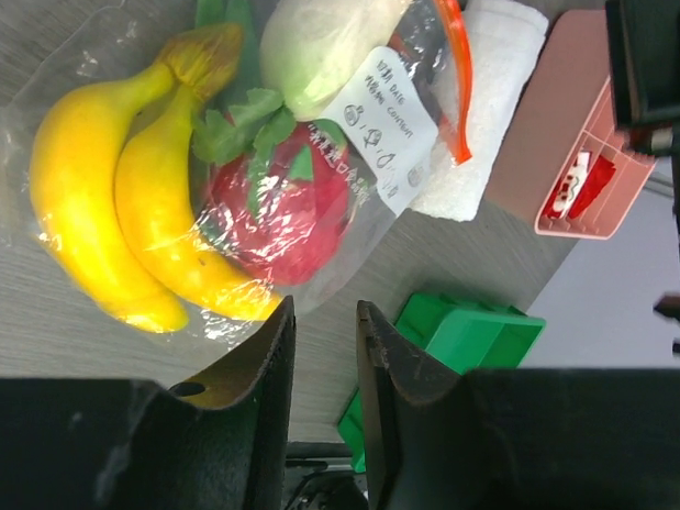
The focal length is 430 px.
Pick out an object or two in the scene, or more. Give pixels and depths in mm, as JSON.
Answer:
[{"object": "white oblong vegetable", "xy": [316, 39], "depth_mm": 196}, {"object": "pink-red dragon fruit", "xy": [278, 212], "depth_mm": 233}]

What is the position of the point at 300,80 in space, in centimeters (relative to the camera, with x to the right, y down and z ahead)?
(-1.8, -8.1, 20.1)

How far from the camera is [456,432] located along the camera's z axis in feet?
0.149

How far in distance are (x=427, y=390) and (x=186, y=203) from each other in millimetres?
178

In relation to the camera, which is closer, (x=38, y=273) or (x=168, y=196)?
(x=168, y=196)

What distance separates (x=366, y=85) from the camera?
8.51 inches

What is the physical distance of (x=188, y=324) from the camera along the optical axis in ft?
0.934

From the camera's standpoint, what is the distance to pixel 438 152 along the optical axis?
1.213 feet

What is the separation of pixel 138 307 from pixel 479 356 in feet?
2.261

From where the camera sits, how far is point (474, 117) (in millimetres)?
358

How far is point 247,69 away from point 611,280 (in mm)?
860

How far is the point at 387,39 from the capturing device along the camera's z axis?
0.716 feet

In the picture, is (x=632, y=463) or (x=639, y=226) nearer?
(x=632, y=463)

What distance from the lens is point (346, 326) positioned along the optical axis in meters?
0.484

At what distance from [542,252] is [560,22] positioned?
0.405 metres

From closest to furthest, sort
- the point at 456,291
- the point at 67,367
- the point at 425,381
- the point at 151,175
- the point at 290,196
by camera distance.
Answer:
the point at 425,381 < the point at 151,175 < the point at 290,196 < the point at 67,367 < the point at 456,291

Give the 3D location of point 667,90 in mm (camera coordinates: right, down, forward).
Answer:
(173, -87, 226)

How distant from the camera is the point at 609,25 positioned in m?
0.276
